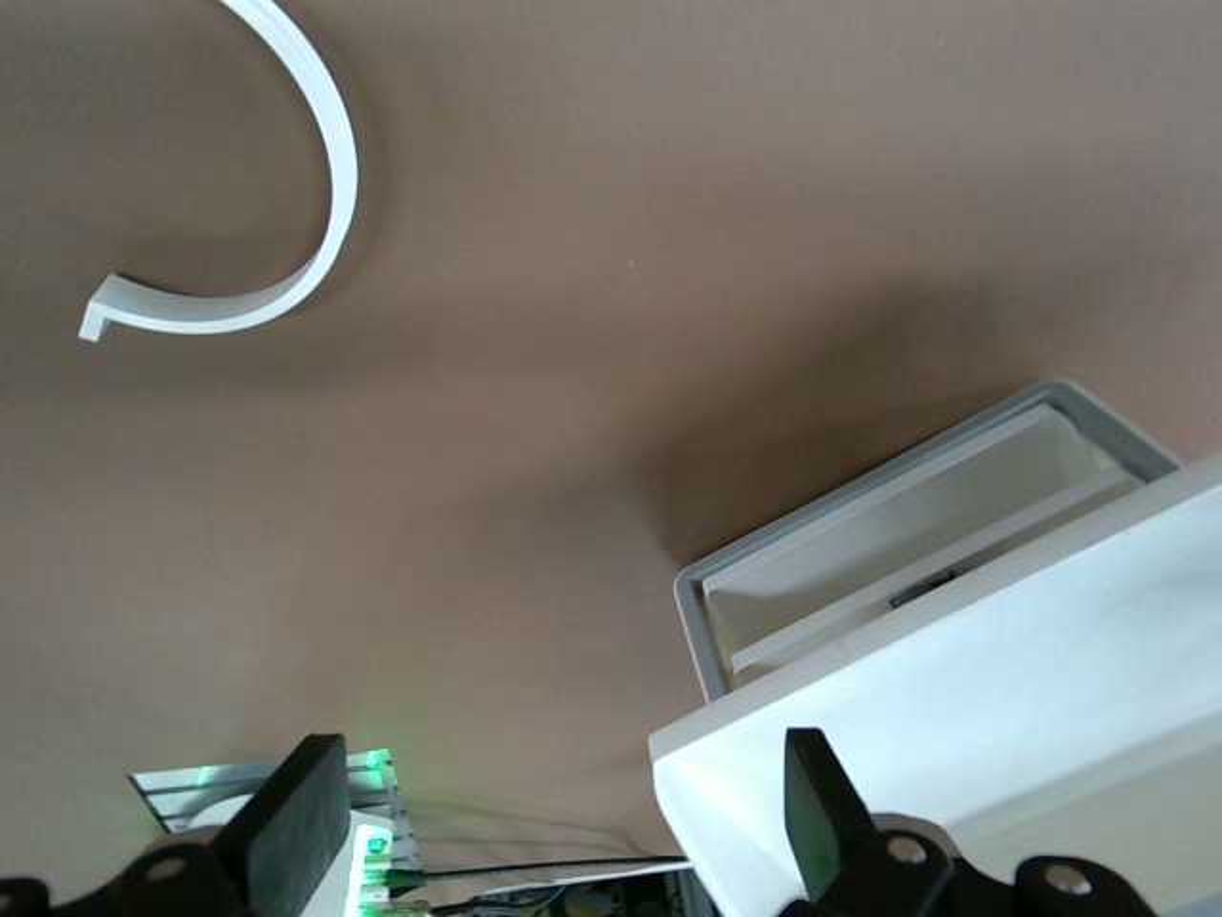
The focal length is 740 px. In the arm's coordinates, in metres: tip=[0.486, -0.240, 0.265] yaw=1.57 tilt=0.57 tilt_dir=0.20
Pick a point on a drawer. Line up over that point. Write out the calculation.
Drawer: at (915, 533)
Going straight down, the gripper lands at: (524, 273)
Offset right in the picture ~ 0.237 m
Offset up in the picture ~ -0.185 m
Picture right, in the arm's axes = (cos(yaw), sin(yaw)) = (cos(1.57), sin(1.57)) = (0.001, 1.000)
Picture up, in the arm's axes = (-sin(yaw), cos(yaw)) = (-1.000, 0.001)
Move = offset right * picture right + offset up * picture up = 0.237 * (0.001, 1.000) + (-0.185) * (-1.000, 0.001) = (0.185, 0.237) m
Target = tip + move = (0.486, -0.240) + (0.185, 0.237) = (0.671, -0.003) m
Length of the move = sqrt(0.185**2 + 0.237**2) = 0.301 m
Lined up to begin with (within 0.02 m)? 0.301 >= 0.02, so no
